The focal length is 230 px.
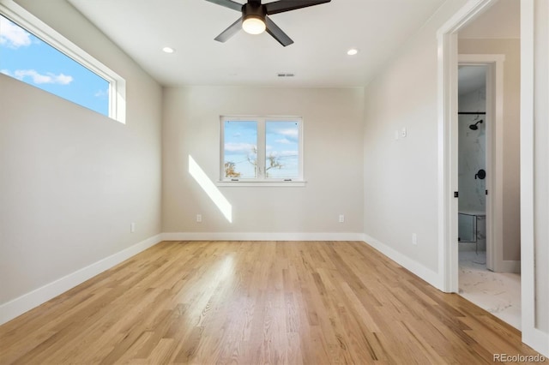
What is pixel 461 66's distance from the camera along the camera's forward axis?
8.65 feet

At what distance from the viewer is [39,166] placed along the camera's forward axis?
1.82 metres

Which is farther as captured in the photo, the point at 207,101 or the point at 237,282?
the point at 207,101

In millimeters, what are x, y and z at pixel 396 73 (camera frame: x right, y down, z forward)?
(1511, -1352, 2898)

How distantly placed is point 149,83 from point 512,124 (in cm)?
464

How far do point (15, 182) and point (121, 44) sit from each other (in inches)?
75.2

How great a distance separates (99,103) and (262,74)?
2.10m

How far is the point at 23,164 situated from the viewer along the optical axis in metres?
1.70

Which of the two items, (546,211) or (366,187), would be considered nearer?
(546,211)

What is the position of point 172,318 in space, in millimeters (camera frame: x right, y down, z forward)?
(-697, 932, 1607)

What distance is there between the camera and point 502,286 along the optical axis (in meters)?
2.16

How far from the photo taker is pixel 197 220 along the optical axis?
12.9 ft

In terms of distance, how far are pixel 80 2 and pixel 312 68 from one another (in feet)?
8.38

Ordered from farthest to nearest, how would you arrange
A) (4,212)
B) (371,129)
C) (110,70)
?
(371,129), (110,70), (4,212)

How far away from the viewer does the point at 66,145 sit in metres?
2.06

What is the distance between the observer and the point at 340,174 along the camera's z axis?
3.99m

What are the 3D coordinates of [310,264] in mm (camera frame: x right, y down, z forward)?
(427, 959, 2744)

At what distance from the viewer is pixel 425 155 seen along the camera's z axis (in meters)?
2.31

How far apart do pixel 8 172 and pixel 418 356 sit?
279 cm

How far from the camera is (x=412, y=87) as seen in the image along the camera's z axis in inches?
100

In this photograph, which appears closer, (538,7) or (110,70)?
(538,7)

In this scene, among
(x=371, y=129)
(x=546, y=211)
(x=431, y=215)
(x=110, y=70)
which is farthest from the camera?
(x=371, y=129)

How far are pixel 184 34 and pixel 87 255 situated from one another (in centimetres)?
247
